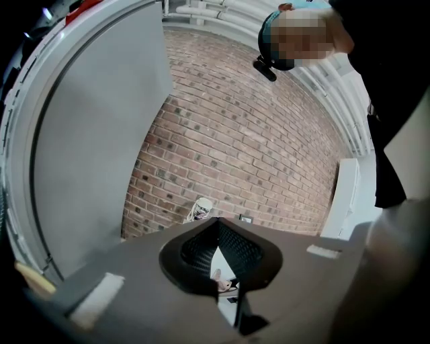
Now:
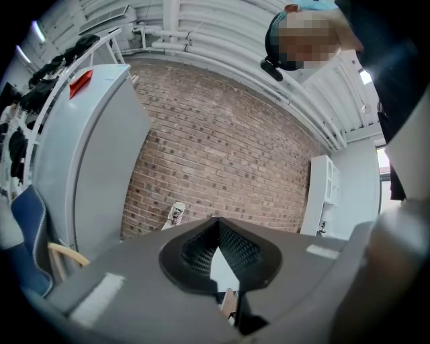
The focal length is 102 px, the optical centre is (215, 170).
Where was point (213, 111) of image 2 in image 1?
[251, 85]
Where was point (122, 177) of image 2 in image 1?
[123, 156]
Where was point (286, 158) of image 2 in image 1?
[320, 156]
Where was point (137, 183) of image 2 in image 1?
[145, 167]
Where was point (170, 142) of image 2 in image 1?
[195, 114]
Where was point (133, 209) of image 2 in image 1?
[138, 202]
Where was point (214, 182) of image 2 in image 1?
[249, 174]
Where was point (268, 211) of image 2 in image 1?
[298, 214]
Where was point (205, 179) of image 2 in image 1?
[239, 168]
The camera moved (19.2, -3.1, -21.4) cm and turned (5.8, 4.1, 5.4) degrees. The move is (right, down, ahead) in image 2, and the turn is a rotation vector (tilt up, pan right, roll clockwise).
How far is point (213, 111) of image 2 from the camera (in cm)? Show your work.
In image 1: (251, 85)
Lens distortion: too large to triangulate
Depth ≈ 94.5 cm
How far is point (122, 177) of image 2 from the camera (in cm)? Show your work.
In image 1: (123, 156)
Lens distortion: too large to triangulate
Depth ≈ 55.1 cm
